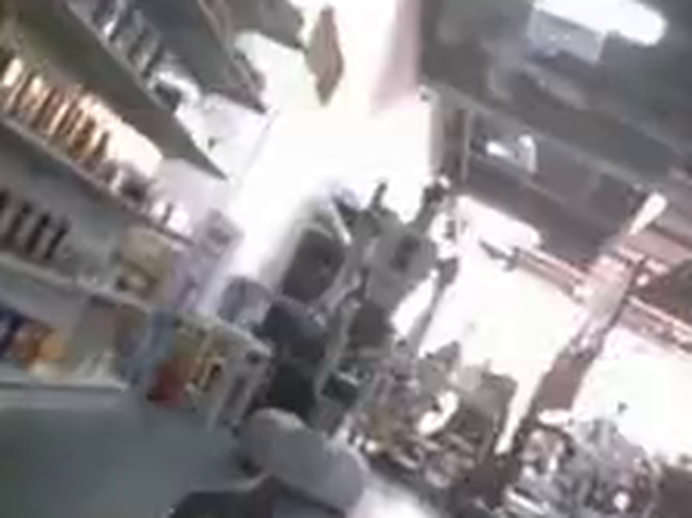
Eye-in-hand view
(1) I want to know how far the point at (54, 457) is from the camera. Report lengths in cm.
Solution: approx. 322.2 centimeters
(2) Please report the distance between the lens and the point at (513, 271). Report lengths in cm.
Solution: approx. 818.7 centimeters
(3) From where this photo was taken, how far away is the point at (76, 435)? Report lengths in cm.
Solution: approx. 374.4 centimeters
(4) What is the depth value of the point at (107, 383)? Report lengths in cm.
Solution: approx. 483.9 centimeters
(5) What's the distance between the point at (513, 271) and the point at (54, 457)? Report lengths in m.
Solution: approx. 5.471 meters
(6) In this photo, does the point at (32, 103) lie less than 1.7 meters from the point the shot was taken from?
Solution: no
